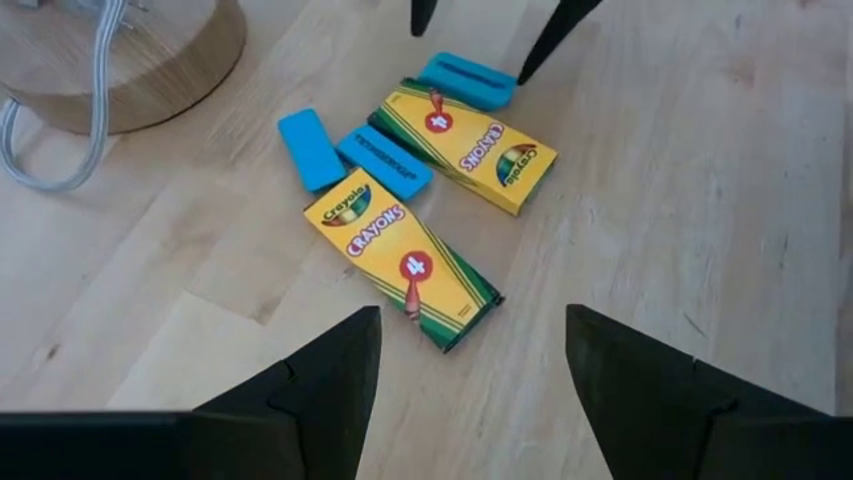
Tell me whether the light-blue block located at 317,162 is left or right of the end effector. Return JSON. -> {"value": "left"}
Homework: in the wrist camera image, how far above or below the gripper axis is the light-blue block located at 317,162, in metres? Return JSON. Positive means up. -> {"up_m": 0.019}
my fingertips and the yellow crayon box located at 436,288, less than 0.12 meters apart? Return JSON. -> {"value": true}
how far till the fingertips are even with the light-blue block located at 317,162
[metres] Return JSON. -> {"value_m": 0.128}
